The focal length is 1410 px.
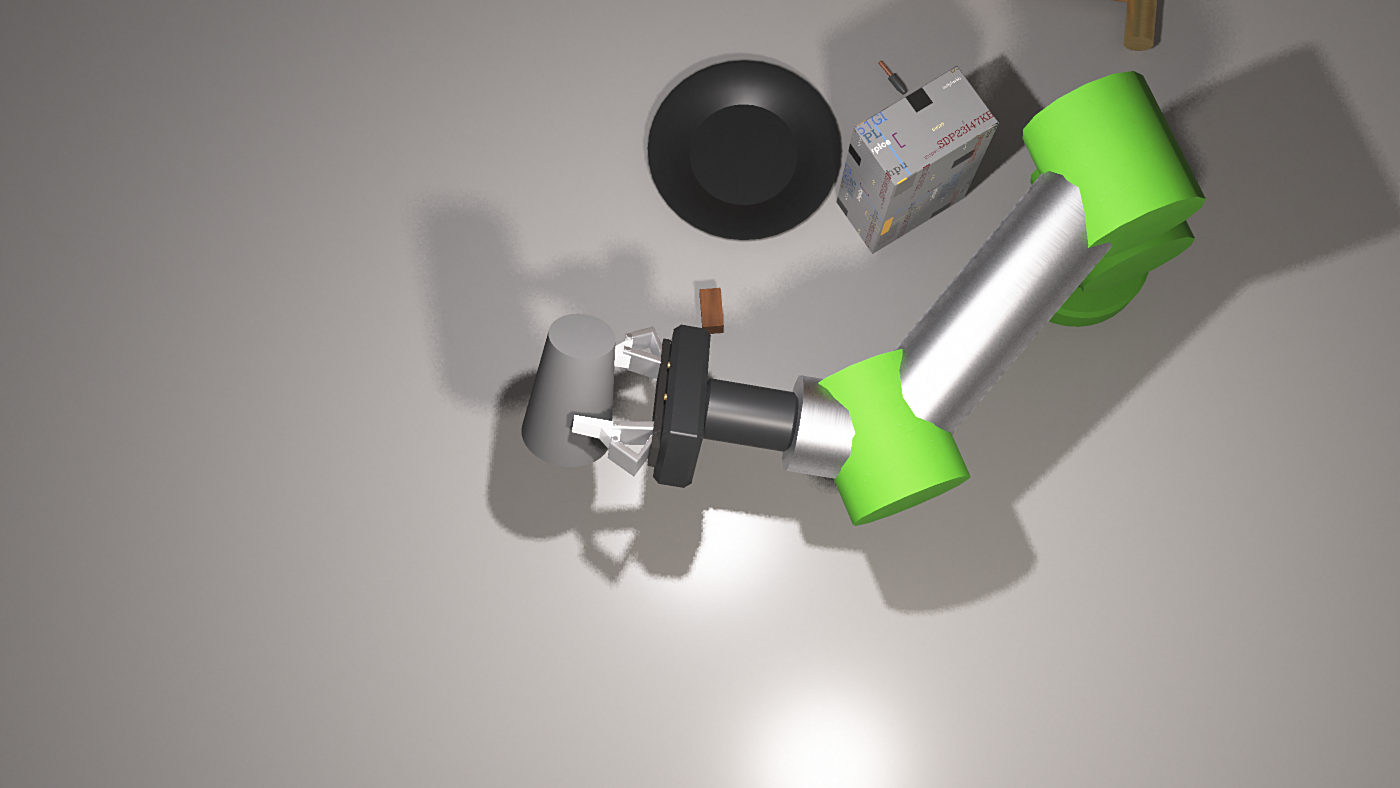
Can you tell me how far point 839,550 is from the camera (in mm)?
1208

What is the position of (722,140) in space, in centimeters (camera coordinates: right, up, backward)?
(2.1, 23.2, -129.2)

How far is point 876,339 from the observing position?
4.104 ft

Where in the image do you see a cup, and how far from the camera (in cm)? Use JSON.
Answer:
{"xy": [571, 390], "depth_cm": 100.0}

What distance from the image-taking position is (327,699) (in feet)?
3.880

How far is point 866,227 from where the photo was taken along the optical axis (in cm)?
124.0

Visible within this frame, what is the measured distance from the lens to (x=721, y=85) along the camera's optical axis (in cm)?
129.6

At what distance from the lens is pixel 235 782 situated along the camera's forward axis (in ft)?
3.831

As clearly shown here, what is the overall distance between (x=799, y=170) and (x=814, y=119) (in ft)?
0.162

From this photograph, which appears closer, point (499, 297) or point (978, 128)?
point (978, 128)

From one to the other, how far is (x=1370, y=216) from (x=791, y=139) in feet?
1.725

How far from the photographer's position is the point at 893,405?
1011 millimetres

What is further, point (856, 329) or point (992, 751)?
point (856, 329)

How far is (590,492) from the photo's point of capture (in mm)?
1221

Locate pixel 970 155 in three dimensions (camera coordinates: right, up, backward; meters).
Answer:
(0.222, 0.196, -1.160)

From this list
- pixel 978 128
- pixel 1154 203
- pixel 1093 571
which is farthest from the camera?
pixel 1093 571

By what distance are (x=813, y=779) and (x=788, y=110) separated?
1.941ft

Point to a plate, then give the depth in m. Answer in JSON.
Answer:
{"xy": [744, 150], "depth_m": 1.289}

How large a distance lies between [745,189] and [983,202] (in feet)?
0.708
